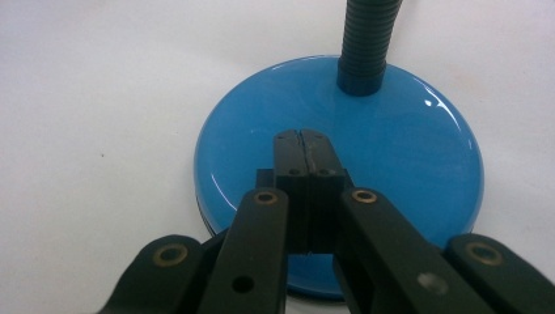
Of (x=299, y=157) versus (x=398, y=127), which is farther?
(x=398, y=127)

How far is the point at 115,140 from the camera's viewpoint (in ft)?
0.59

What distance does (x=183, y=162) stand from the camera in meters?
0.17

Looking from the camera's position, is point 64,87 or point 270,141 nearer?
point 270,141

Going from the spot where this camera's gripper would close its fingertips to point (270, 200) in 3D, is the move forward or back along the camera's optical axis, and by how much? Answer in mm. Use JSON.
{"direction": "back", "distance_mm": 40}

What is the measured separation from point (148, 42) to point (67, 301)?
204 mm

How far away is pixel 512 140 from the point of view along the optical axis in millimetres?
157

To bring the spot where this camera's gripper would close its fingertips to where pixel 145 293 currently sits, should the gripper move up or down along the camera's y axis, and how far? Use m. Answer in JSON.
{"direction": "down", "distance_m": 0.017}

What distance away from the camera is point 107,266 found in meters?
0.13

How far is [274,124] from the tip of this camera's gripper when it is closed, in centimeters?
3.8

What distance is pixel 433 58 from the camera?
0.663 feet

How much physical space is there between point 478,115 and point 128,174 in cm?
20.9

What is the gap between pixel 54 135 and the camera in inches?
7.32

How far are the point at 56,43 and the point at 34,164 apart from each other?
146mm

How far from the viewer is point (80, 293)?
0.13m

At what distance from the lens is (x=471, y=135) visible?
0.13m

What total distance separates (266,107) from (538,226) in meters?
0.14

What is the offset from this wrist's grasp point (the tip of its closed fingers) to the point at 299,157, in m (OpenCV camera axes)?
(-0.002, -0.006, -0.022)

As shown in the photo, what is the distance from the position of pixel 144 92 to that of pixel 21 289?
5.25 inches

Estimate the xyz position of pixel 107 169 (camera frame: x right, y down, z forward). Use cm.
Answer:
(-9.9, 0.7, 16.6)

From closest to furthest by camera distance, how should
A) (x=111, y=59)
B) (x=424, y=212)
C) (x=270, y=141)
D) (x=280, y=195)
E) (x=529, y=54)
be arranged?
(x=280, y=195) < (x=424, y=212) < (x=270, y=141) < (x=529, y=54) < (x=111, y=59)

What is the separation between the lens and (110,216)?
14.8cm

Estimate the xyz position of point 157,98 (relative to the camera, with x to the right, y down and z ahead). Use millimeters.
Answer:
(-84, -41, 200)

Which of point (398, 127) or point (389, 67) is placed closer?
point (398, 127)

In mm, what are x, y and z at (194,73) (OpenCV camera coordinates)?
(-62, -62, 214)

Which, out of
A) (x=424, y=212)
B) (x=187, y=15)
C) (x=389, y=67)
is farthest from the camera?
(x=187, y=15)

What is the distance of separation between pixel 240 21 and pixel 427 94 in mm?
179
